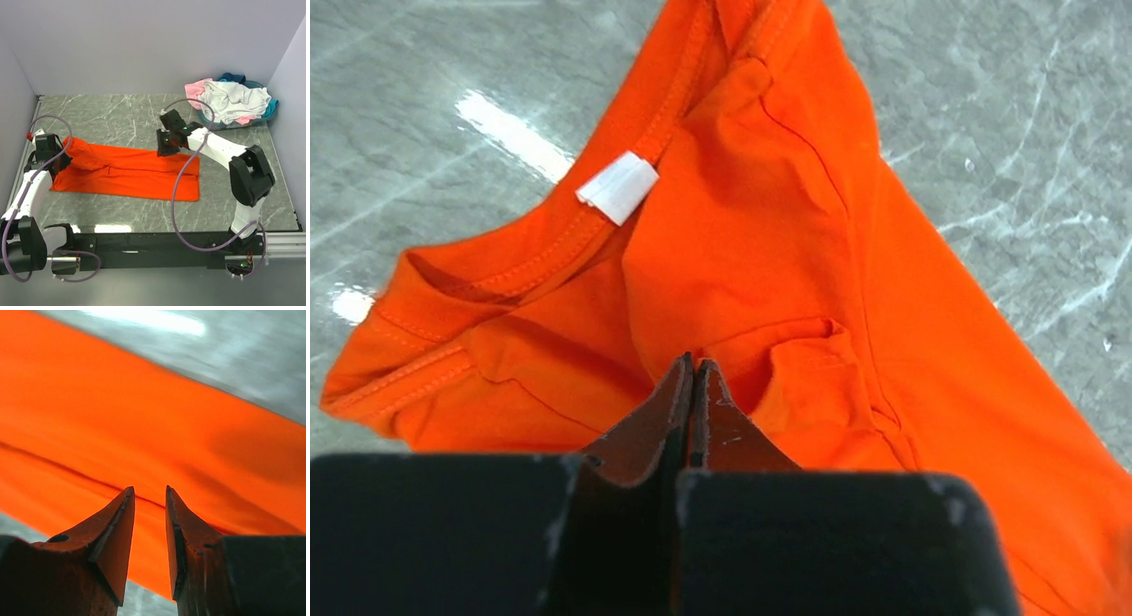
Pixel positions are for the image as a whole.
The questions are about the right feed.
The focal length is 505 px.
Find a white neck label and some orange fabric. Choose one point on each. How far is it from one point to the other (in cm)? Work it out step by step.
White neck label: pixel (618, 184), depth ≈ 19.2 cm
Orange fabric: pixel (823, 231), depth ≈ 24.1 cm
Gap in the image plane ≈ 8.9 cm
Depth gap = 24.1 − 19.2 = 4.9 cm
Straight-line distance = √(gap in the image plane² + depth gap²) = √(8.9² + 4.9²) = 10.2 cm
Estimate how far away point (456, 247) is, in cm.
20.1
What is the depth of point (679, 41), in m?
0.212
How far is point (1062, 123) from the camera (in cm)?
30.0
